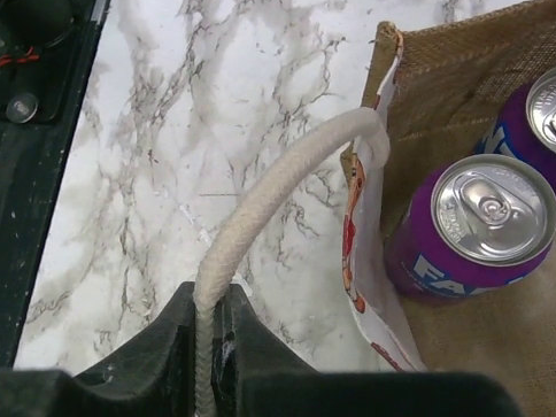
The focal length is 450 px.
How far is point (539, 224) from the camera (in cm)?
20.0
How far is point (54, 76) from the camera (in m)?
0.406
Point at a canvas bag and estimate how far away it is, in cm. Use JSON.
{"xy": [441, 80], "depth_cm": 23.8}
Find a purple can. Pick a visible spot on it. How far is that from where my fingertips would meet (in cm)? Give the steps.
Where the fingertips would meet: pixel (210, 290), depth ~ 14.9 cm
Purple can: pixel (477, 228), depth ~ 20.4 cm
Forward = object depth - fingertip depth = 20.4 - 14.9 = 5.5 cm
Right of the fingertips ~ 11.9 cm
Down from the fingertips ~ -2.2 cm
Distance = sqrt(forward**2 + right**2 + down**2) = sqrt(5.5**2 + 11.9**2 + (-2.2)**2) = 13.3 cm
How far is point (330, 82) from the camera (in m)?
0.363
